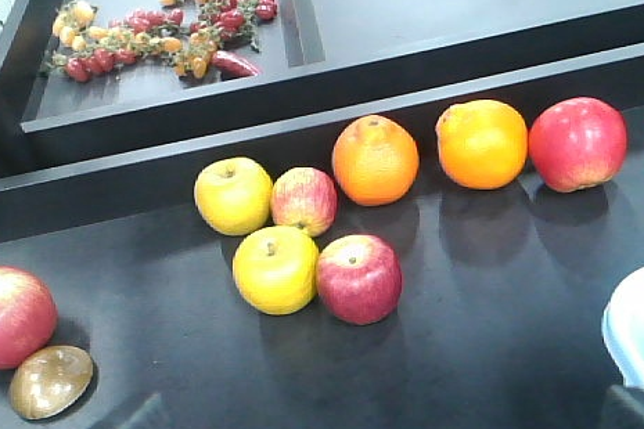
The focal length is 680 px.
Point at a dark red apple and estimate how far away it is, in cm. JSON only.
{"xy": [578, 141], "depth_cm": 65.3}
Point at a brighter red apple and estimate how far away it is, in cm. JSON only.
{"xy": [6, 306], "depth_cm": 59.8}
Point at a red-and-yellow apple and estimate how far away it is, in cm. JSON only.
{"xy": [305, 193], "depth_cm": 67.8}
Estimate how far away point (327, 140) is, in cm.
75.4
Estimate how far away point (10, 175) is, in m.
0.776
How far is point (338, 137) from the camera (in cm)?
75.3
